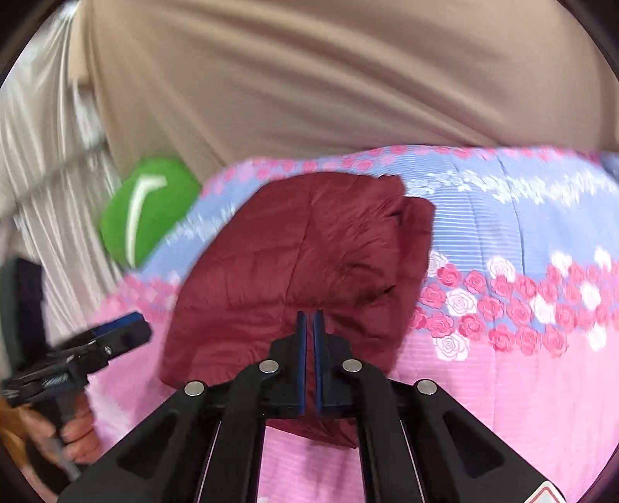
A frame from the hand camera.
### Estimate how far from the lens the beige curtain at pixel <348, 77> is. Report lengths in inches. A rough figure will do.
13 inches

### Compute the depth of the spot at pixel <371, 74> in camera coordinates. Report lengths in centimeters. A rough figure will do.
30 centimeters

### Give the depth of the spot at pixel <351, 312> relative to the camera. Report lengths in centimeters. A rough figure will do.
16 centimeters

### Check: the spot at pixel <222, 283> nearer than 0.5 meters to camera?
yes

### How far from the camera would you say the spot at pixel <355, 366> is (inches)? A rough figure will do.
3 inches

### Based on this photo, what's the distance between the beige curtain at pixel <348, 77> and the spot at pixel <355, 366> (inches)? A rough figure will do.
17 inches

